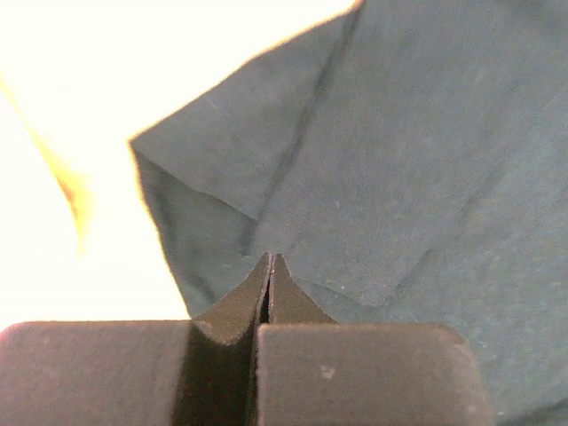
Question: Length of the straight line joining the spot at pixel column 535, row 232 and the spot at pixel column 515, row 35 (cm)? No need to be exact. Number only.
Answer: 11

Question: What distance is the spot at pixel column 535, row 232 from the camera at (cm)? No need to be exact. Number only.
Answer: 20

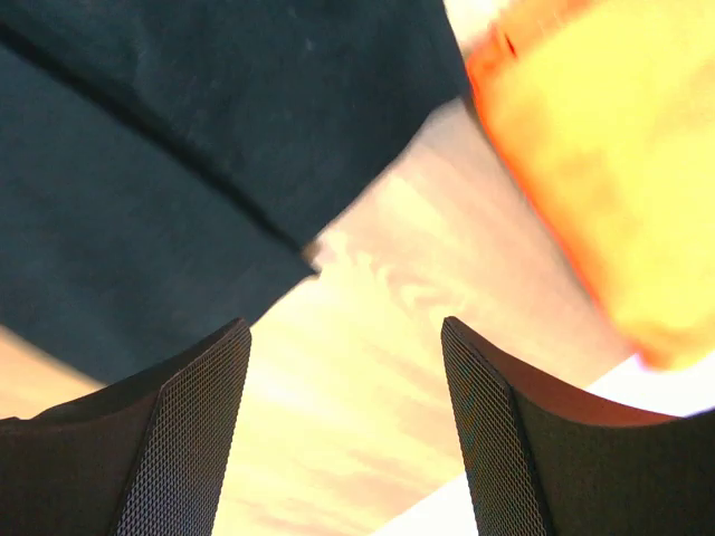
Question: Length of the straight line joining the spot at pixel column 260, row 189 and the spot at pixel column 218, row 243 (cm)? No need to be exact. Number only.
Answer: 4

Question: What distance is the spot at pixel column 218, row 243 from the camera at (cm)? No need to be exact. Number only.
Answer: 21

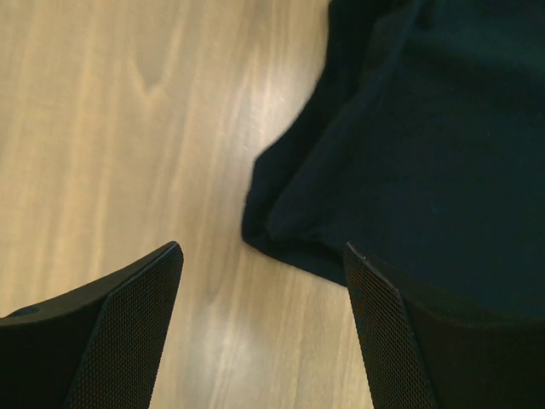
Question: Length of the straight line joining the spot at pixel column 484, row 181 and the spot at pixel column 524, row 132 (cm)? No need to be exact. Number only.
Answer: 5

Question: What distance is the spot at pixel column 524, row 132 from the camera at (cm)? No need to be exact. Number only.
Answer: 24

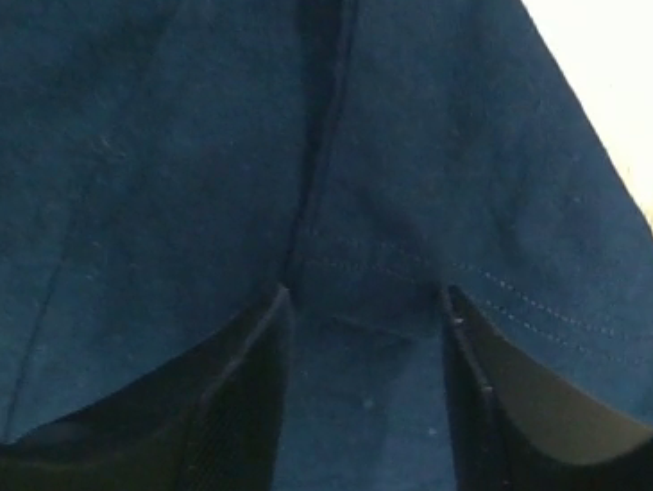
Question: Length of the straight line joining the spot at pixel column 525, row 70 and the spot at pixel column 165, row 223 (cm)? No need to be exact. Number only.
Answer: 8

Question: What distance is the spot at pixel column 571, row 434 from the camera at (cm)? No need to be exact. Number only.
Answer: 7

